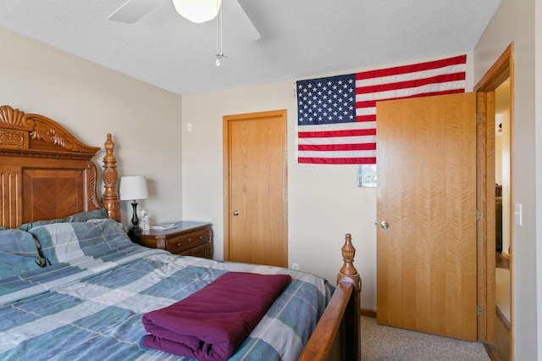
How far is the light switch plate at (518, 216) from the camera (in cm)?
154.8
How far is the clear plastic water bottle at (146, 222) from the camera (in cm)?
303.7
